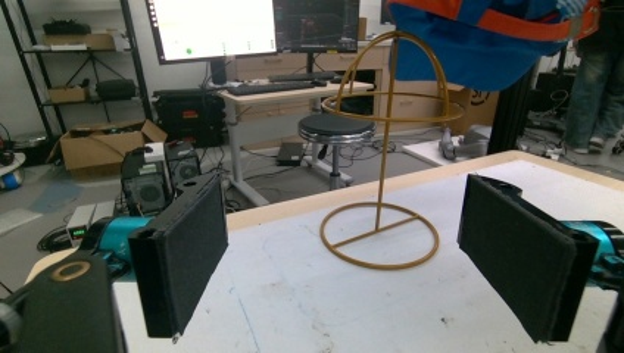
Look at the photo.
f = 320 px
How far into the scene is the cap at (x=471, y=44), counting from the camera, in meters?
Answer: About 0.339 meters
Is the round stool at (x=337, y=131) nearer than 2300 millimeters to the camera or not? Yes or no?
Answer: Yes
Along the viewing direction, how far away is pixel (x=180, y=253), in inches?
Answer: About 2.8 inches
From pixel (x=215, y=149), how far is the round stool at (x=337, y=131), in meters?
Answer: About 1.925 meters
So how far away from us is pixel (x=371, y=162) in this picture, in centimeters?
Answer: About 250.3 centimeters
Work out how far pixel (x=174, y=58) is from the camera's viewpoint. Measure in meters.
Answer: About 1.525 meters
